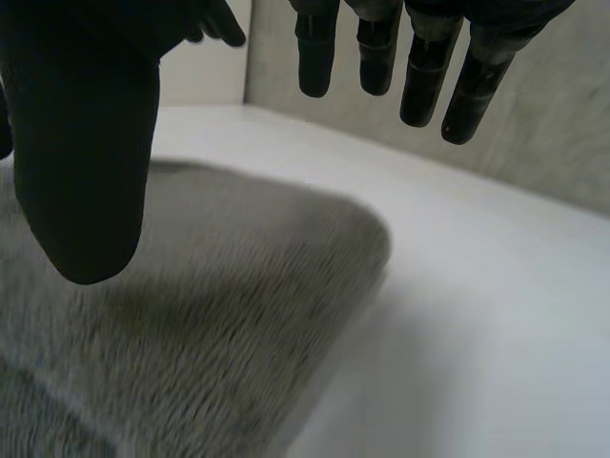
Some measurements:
Question: Depth reading at the point at (548,144)? Measure in m. Reply in plain English.
Answer: The camera depth at the point at (548,144) is 0.539m.

Question: What's the range from the camera to the point at (459,181)? Measure in m. Reply in plain English.
Answer: The point at (459,181) lies at roughly 0.567m from the camera.

Question: Please identify which of the point at (518,210) and the point at (286,41) is nearest the camera. Reply in plain English.
Answer: Between the point at (518,210) and the point at (286,41), the one closer to the camera is the point at (518,210).

Question: Distance, the point at (518,210) to the point at (328,132)? Measure in m. Reply in plain English.
Answer: Straight-line distance, the point at (518,210) to the point at (328,132): 0.394m.

Question: Taking depth into account, what's the distance between the point at (286,41) and the point at (560,96)? Measure in m. Reply in plain English.
Answer: The estimated distance from the point at (560,96) to the point at (286,41) is 0.528m.

Question: Camera distance of the point at (214,80)? Measure in m. Reply in plain English.
Answer: The camera depth at the point at (214,80) is 0.821m.

Question: Which is nearer to us in this shot, the point at (560,96) or the point at (328,132)? Reply in plain English.
Answer: Depth-wise, of the point at (560,96) and the point at (328,132), the nearer is the point at (560,96).

